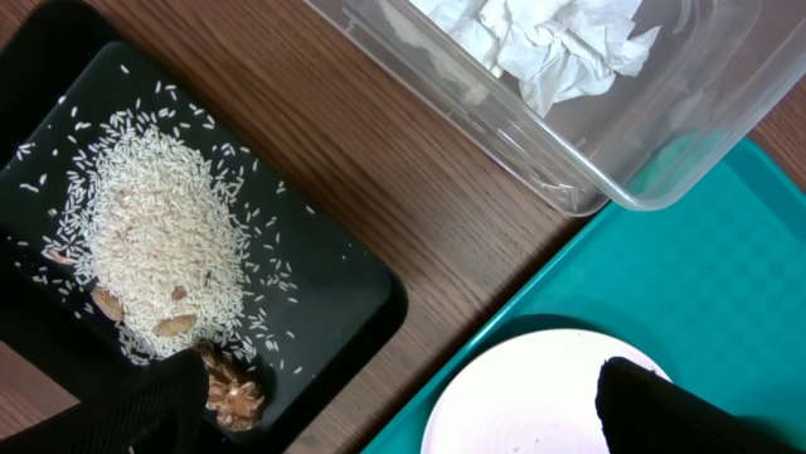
### Which way must you shift to be aligned with the smaller plate at <516, 405>: left or right?
A: right
B: left
A

### How far must the jaws travel forward to reach the level of the smaller plate at <516, 405>?
A: 13.3 cm
B: 54.1 cm
C: 108.9 cm
D: 26.8 cm
A

### Which way is the white tissue at <558, 42> from the hand, and how far along each of the hand's axes?
A: 8.7 cm left, 6.5 cm up and 18.2 cm forward
B: 8.7 cm right, 6.5 cm down and 18.2 cm forward
C: 8.7 cm right, 6.5 cm up and 18.2 cm forward
D: 8.7 cm left, 6.5 cm down and 18.2 cm forward
C

### For the tool to point directly at the smaller plate at <516, 405>, does it move up or down in the camera picture?
A: down
B: up
A

